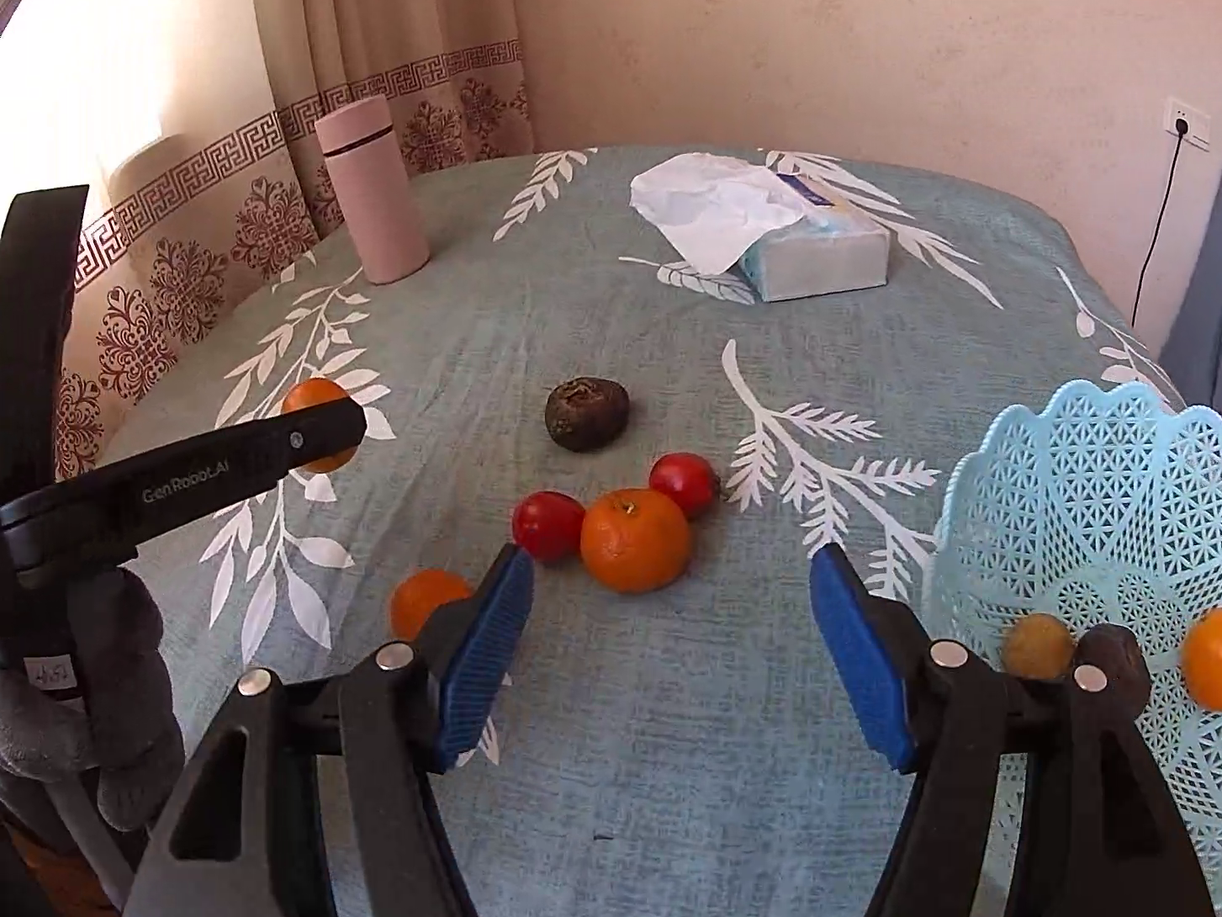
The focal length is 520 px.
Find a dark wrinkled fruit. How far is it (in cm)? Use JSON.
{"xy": [586, 408], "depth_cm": 23.3}
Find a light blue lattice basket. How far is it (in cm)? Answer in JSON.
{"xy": [1100, 507], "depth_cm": 16.6}
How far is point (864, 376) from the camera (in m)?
0.26
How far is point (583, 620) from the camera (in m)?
0.18
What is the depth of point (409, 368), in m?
0.30
